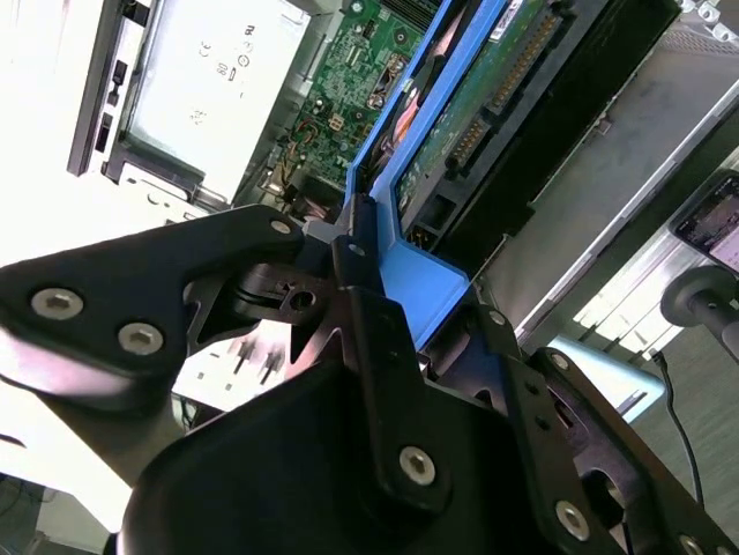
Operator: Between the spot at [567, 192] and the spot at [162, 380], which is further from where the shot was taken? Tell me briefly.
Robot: The spot at [567, 192] is deeper.
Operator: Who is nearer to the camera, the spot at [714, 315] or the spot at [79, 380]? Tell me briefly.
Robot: The spot at [79, 380] sits closer.
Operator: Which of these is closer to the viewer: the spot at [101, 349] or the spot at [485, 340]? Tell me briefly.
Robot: It's the spot at [101, 349].
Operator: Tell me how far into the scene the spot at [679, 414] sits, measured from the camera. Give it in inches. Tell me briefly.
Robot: The depth is 69.9 inches.
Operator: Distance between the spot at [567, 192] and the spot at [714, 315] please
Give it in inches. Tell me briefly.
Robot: It comes to 9.5 inches.
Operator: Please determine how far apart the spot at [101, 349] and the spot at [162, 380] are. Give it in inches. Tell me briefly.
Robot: Around 0.4 inches, point to point.
